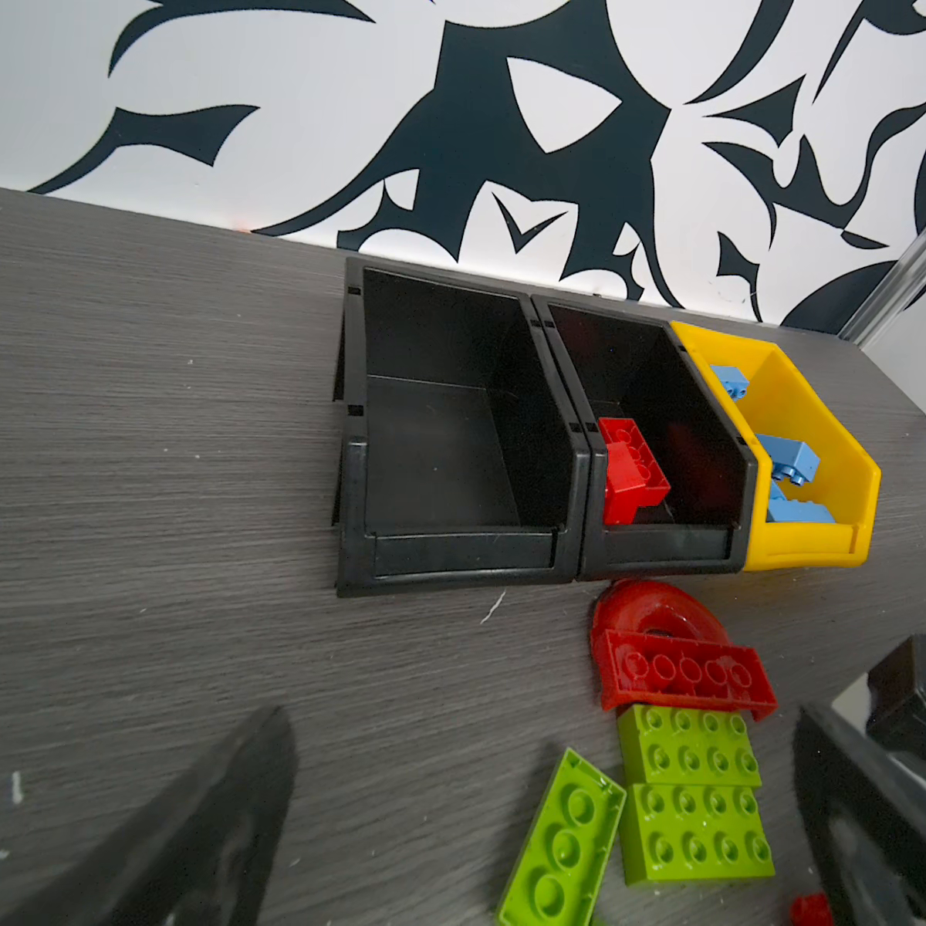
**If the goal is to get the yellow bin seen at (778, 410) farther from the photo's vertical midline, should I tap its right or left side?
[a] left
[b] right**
a

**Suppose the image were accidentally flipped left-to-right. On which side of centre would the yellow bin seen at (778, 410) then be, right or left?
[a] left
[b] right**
a

